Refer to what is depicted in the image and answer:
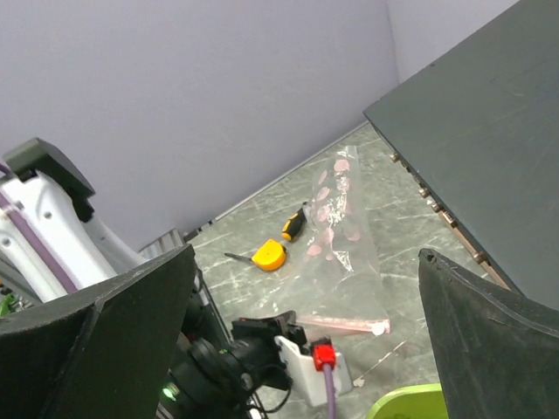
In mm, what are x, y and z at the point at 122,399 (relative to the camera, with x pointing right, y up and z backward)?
(-40, -49, -102)

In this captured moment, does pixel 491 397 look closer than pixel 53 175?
Yes

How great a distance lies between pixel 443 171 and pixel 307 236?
434 mm

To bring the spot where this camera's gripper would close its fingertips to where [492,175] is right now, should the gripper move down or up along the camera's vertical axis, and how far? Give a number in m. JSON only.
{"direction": "up", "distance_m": 0.048}

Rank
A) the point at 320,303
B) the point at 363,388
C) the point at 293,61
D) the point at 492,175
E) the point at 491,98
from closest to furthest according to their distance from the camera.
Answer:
the point at 492,175, the point at 491,98, the point at 363,388, the point at 320,303, the point at 293,61

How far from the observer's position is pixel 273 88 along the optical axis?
88.1 centimetres

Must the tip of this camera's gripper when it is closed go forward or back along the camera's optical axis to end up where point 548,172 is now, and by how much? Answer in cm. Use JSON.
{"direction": "forward", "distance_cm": 12.9}

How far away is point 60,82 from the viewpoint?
71.3 cm

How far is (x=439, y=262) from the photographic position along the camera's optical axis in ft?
0.390

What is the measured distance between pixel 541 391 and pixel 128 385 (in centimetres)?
9.7

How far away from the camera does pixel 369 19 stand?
0.899 meters

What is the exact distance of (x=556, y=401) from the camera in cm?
5.8

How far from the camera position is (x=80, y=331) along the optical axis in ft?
0.277

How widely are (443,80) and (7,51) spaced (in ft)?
2.261

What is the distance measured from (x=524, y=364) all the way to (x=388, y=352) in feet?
1.638

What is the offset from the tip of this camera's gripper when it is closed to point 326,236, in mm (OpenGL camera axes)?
(82, -34, -582)

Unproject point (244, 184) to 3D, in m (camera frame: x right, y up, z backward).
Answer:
(-0.083, 0.062, -0.965)

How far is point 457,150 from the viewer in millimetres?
342

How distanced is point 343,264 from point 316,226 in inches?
4.61

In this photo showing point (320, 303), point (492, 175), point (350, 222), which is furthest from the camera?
point (350, 222)

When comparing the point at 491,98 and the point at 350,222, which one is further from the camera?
the point at 350,222

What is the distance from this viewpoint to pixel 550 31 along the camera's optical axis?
0.354 m

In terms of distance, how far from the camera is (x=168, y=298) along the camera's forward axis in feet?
0.422

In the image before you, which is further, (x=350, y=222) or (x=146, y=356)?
(x=350, y=222)

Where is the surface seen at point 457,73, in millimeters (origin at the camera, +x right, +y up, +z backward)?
(198, 151, -401)

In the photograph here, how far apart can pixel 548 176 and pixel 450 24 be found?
615 mm

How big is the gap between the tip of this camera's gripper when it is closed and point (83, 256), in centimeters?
24.5
